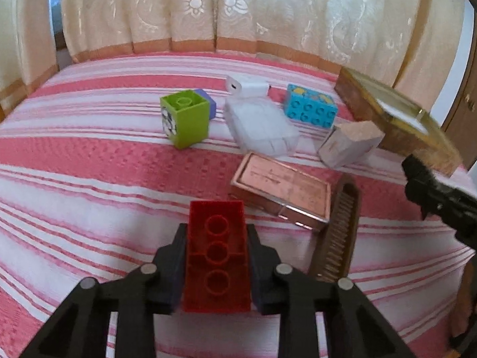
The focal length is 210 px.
**How wide should I open the fingers to get around the green brick at (185, 120)?**
42 mm

**Determine the distance from the brown comb at (337, 234) to the red brick at (216, 251).**
86 mm

**i need the depth for the white charger at (246, 85)**
239 mm

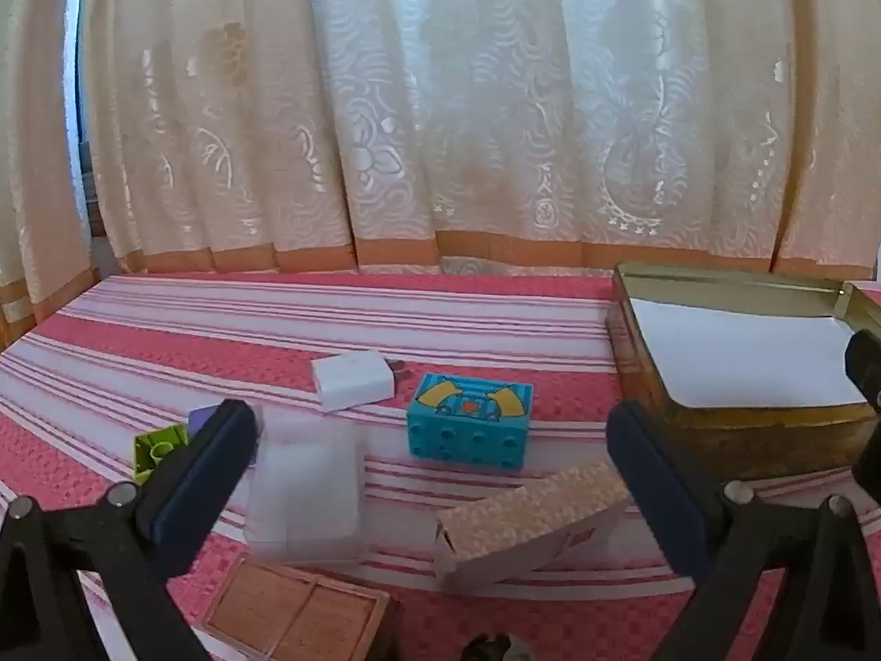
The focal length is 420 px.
**How wide should I open the fingers to get around the blue toy block at (471, 422)?**
63 mm

**Determine the distance from the white charger at (353, 378) to the patterned cardboard box at (529, 526).**
150 mm

**i need the depth for the patterned cardboard box at (529, 526)**
133 mm

